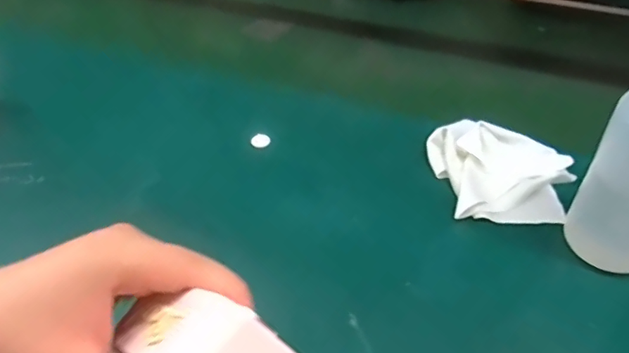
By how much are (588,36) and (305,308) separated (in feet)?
1.992

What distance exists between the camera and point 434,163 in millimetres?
539

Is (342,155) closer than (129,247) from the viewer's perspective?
No

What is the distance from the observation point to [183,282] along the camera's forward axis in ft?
0.847

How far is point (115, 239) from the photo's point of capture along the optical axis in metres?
0.266

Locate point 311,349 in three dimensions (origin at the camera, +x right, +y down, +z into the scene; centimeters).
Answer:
(-0.3, 14.5, 44.6)

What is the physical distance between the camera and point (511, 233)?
0.477 metres

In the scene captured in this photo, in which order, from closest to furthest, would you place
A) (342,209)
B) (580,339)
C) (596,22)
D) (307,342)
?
(580,339) < (307,342) < (342,209) < (596,22)

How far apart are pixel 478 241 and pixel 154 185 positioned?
1.046 ft

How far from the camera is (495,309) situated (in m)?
0.429

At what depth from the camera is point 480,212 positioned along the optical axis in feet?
1.607

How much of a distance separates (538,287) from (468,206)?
0.092 m

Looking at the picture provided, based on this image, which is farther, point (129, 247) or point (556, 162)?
point (556, 162)

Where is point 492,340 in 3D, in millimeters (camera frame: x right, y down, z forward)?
(138, 128, 415)

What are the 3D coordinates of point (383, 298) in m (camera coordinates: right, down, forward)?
(0.058, 0.103, 0.450)

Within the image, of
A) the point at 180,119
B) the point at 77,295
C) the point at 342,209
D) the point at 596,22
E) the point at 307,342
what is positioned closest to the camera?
the point at 77,295

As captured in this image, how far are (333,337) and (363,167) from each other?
0.179m

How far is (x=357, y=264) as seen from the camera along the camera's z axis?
1.546 feet

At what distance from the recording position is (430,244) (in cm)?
47.3

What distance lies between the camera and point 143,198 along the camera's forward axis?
533mm

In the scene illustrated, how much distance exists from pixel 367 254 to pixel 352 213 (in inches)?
1.85

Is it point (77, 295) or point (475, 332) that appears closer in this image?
point (77, 295)

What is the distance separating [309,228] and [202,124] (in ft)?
0.627
